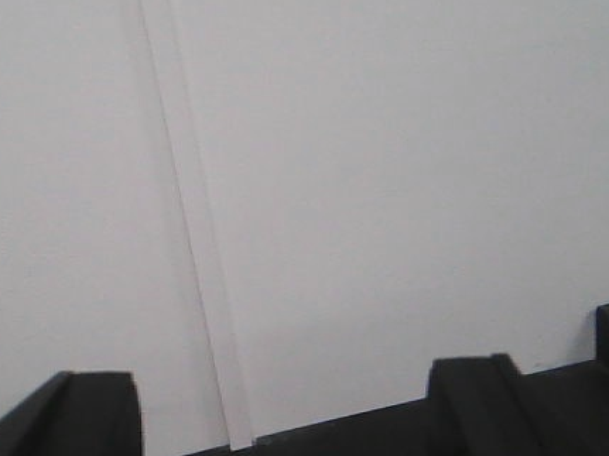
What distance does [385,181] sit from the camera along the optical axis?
735 mm

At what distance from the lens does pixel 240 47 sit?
66.8 cm

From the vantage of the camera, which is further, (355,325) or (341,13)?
(355,325)

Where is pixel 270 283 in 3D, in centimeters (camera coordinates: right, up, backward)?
(-3.6, -5.9, -73.7)

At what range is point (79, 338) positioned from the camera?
0.71 metres

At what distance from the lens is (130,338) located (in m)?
0.72

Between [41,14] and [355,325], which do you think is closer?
[41,14]

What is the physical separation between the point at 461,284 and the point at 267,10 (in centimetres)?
36.4

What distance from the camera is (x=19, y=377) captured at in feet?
2.31

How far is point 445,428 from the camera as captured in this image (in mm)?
107

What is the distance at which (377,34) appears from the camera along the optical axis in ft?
2.28

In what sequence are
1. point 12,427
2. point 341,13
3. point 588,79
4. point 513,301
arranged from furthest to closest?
point 513,301
point 588,79
point 341,13
point 12,427

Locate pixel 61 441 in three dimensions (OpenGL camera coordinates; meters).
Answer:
(-0.034, -0.030, -0.096)

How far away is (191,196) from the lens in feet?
2.27

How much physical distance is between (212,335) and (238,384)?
0.07 metres

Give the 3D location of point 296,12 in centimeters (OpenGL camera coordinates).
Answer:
(-0.8, 20.8, -67.1)

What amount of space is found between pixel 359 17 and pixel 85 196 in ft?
1.05

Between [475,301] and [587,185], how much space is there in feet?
0.58

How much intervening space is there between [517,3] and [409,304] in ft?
1.09

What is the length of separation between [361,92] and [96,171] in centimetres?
27.3

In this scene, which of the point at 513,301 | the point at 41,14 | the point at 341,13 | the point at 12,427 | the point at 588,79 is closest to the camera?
the point at 12,427

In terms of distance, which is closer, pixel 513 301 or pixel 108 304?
pixel 108 304

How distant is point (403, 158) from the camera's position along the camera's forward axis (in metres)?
0.73
